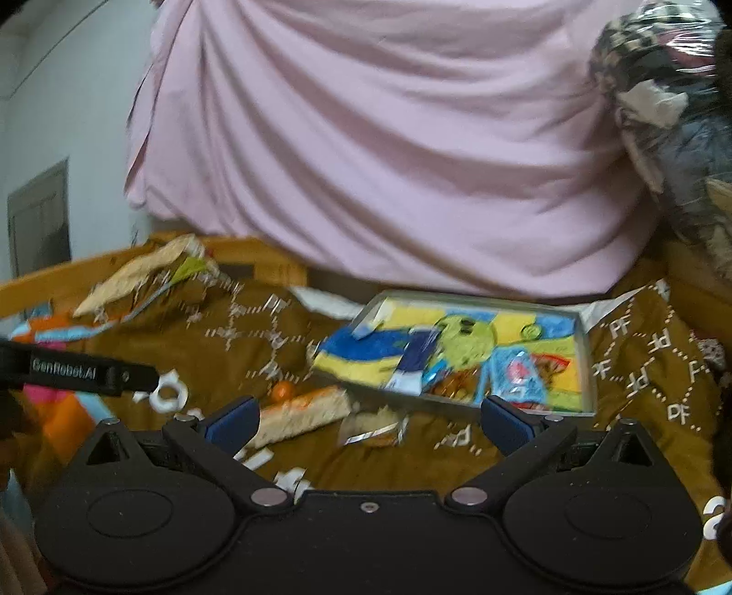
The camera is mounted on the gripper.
depth from camera for the spot at (627, 388)
Measure in mm. Use a full sentence.
The camera sees the spot at (627, 388) at a depth of 327 mm.
Let me know the depth of the spot at (572, 224). Measure in mm. Use a full sentence.
The z-distance from the camera to the spot at (572, 224) is 536 mm.
Which one is closer up, the spot at (465, 473) or the spot at (273, 212)? Use a full sentence.
Out of the spot at (465, 473) and the spot at (273, 212), closest to the camera is the spot at (465, 473).
